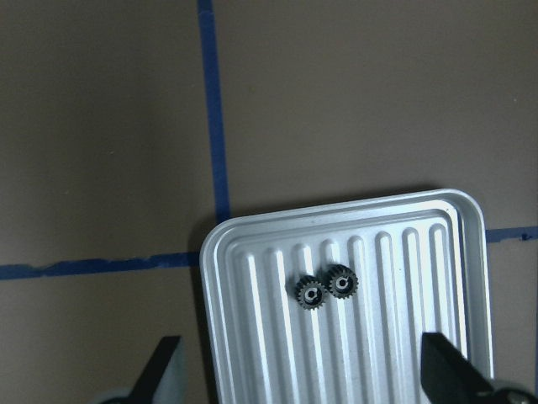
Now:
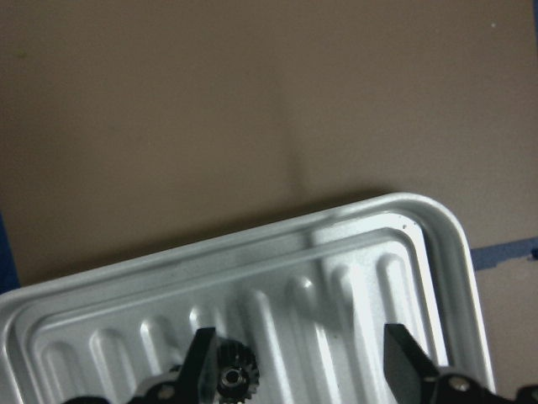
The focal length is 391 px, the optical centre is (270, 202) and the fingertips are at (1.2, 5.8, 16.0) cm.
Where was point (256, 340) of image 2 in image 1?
[355, 265]
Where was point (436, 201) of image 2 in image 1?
[470, 197]
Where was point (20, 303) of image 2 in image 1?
[232, 227]
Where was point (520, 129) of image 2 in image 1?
[524, 162]
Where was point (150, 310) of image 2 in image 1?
[298, 240]
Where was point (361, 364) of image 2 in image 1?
[412, 287]
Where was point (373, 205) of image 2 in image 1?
[433, 194]
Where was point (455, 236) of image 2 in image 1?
[477, 219]
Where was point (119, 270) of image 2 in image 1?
[284, 215]
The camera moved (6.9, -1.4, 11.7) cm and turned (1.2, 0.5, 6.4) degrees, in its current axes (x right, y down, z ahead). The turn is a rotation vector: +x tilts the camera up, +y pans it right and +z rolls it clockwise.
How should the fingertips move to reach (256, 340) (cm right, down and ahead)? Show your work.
Match in image 1: (355, 265)
Lens distortion: small
With the camera's turn undone = (355, 265) rotated by (-1.2, -0.5, -6.4) degrees = (359, 264)
Shift in x = 359 - 256 = 103 px
Pixels from centre = 359 - 270 = 89 px
Depth = (focal length × move right - pixels from centre × move ahead) / shift = (391 × 6.9 - 89 × 11.7) / 103 = (2697.9 - 1041.3) / 103 = 1656.6 / 103 = 16.1 cm
Right of the camera = (x - centre x) × depth / focal length = (256 - 270) × 16.1 / 391 = -0.6 cm
Down from the camera = (y - centre y) × depth / focal length = (340 - 202) × 16.1 / 391 = 5.7 cm
Offset = (right, down, depth) - fingertips = (-0.6, 5.7, 16.1) - (1.2, 5.8, 16.0) = (-1.8, -0.1, 0.1) cm
Is that point where the fingertips would close? yes
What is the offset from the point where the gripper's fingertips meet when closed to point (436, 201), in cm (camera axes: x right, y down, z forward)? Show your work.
Match in image 1: (470, 197)
Lens distortion: small
With the camera's turn undone = (470, 197) rotated by (-1.2, -0.5, -6.4) degrees = (464, 183)
Shift in x = 464 - 436 = 28 px
Pixels from centre = 464 - 270 = 194 px
Depth = (focal length × move right - pixels from centre × move ahead) / shift = (391 × 6.9 - 194 × 11.7) / 28 = (2697.9 - 2269.8) / 28 = 428.1 / 28 = 15.3 cm
Right of the camera = (x - centre x) × depth / focal length = (436 - 270) × 15.3 / 391 = 6.5 cm
Down from the camera = (y - centre y) × depth / focal length = (201 - 202) × 15.3 / 391 = 0.0 cm
Offset = (right, down, depth) - fingertips = (6.5, 0.0, 15.3) - (1.2, 5.8, 16.0) = (5.3, -5.8, -0.7) cm
Is that point where the fingertips would close? no
